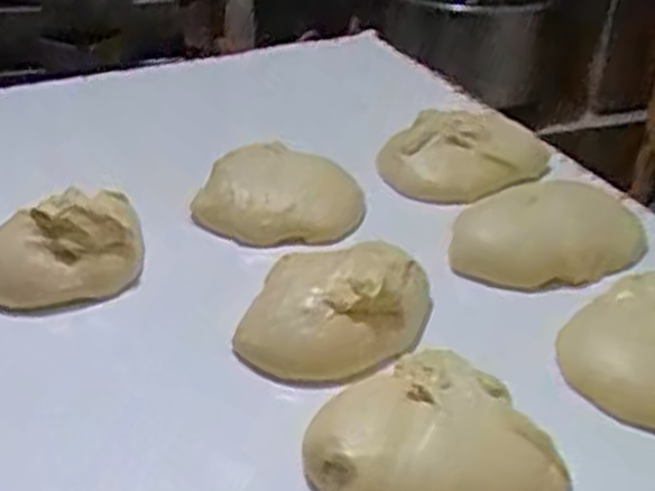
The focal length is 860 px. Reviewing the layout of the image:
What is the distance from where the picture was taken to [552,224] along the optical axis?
993 mm

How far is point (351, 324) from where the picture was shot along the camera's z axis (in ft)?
2.764

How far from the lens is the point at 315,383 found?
0.828m

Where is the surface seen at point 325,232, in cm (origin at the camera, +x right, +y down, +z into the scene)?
(-0.2, -1.5, 102.0)

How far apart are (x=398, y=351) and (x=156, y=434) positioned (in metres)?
0.263

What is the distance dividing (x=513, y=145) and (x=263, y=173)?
0.336 metres

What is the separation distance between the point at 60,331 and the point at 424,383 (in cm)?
44.2

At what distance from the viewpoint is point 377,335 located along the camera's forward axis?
2.741ft

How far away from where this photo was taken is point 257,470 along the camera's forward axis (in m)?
0.794

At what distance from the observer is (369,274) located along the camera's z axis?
85.9 cm

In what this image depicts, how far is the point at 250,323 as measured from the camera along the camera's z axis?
0.905 m

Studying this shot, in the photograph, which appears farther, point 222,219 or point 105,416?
point 222,219

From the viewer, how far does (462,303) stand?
1040 mm

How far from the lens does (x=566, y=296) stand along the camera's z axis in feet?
3.081

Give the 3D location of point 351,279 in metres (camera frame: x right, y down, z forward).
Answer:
(0.024, 0.034, 0.852)

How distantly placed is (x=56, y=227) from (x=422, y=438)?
46.6 cm

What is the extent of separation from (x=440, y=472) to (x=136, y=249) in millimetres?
450

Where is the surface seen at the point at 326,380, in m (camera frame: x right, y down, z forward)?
(-0.001, 0.130, 0.823)

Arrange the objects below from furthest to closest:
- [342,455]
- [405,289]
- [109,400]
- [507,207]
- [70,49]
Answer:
[70,49] → [507,207] → [109,400] → [405,289] → [342,455]

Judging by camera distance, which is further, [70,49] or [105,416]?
[70,49]

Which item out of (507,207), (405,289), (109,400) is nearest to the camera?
(405,289)

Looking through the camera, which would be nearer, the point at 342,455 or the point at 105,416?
the point at 342,455

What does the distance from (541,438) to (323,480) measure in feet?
0.614
